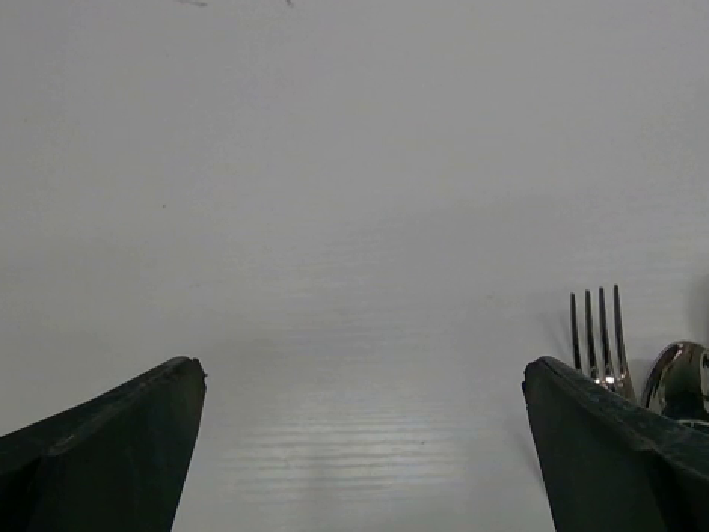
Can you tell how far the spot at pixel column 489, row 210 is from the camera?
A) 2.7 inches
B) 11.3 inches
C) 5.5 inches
B
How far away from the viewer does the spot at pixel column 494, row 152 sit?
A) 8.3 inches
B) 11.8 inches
B
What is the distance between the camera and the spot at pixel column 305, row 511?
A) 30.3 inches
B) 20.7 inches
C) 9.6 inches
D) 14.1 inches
C
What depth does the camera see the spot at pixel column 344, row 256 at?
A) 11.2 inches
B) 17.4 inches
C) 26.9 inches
A
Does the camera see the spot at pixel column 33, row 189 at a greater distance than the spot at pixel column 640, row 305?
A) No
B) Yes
B
